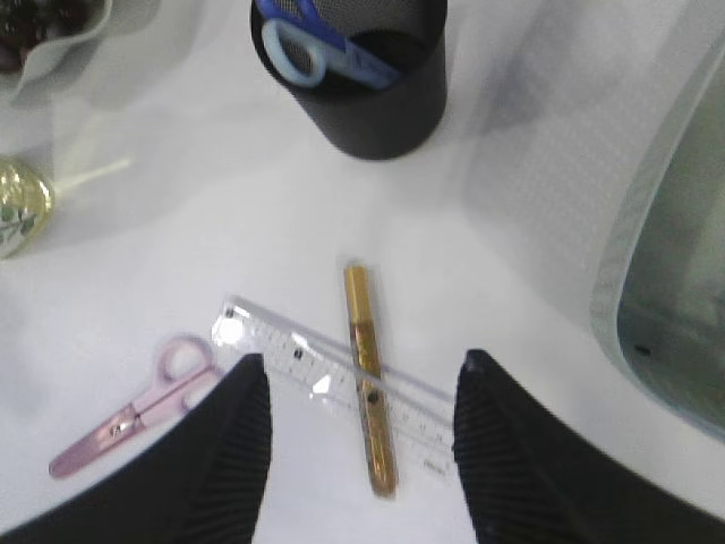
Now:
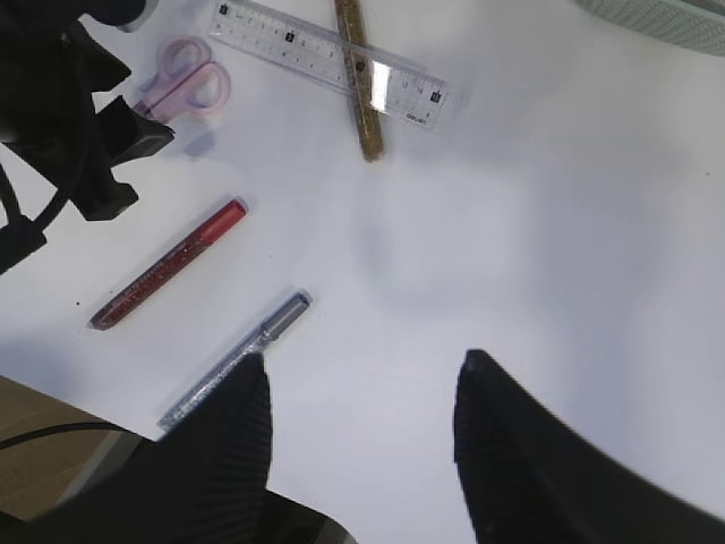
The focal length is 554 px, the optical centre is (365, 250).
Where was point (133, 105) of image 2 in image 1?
[120, 409]
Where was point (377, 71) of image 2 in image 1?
[392, 408]
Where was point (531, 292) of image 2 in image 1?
out of view
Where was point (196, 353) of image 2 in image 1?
out of view
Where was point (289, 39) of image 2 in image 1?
[297, 355]
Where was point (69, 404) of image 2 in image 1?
out of view
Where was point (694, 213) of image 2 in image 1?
out of view
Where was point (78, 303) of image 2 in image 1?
out of view
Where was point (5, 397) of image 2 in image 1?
out of view
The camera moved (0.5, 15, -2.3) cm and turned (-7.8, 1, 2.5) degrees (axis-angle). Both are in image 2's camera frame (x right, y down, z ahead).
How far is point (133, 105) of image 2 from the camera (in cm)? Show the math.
Same point in image 1: (120, 409)
Lens distortion: small
Corrected for the turn = (120, 409) rotated by (7.8, -1, -2.5) degrees = (121, 341)
Shift in y = 341 - 105 = 236 px
Pixels from centre = 341 - 250 = 91 px
Depth = (focal length · move down - pixels from centre · move ahead) / shift = (554 · 15 - 91 · (-2.3)) / 236 = (8310 - (-209.3)) / 236 = 8519.3 / 236 = 36.1 cm
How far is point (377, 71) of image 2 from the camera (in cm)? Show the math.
Same point in image 1: (392, 408)
Lens distortion: small
Corrected for the turn = (392, 408) rotated by (7.8, -1, -2.5) degrees = (387, 328)
Shift in y = 328 - 71 = 257 px
Pixels from centre = 328 - 250 = 78 px
Depth = (focal length · move down - pixels from centre · move ahead) / shift = (554 · 15 - 78 · (-2.3)) / 257 = (8310 - (-179.4)) / 257 = 8489.4 / 257 = 33.0 cm
